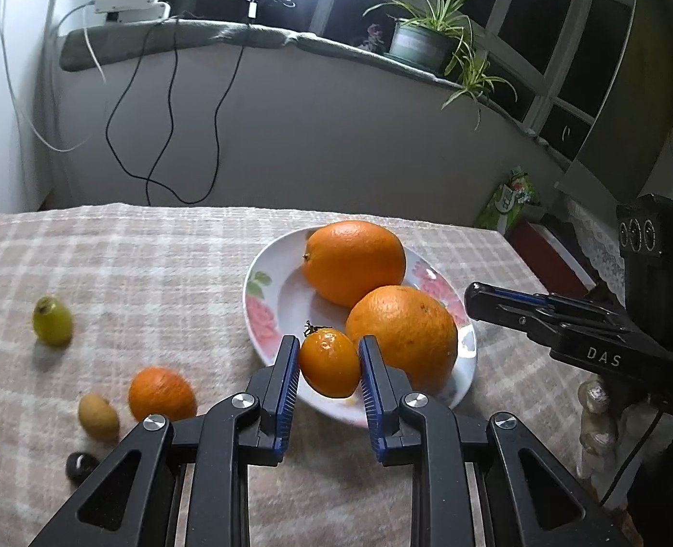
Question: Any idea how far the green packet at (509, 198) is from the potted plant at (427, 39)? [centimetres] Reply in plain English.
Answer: The distance separating the green packet at (509, 198) and the potted plant at (427, 39) is roughly 53.5 cm.

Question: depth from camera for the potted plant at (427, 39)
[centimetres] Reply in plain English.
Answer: In this image, the depth of the potted plant at (427, 39) is roughly 48.2 cm.

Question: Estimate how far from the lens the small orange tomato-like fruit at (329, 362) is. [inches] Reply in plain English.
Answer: The z-distance from the camera to the small orange tomato-like fruit at (329, 362) is 4.3 in.

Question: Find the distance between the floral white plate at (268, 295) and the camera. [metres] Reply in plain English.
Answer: The depth of the floral white plate at (268, 295) is 0.199 m.

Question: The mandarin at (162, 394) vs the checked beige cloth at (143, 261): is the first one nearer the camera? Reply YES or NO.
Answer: YES

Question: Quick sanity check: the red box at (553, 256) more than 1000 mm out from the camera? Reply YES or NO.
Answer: NO

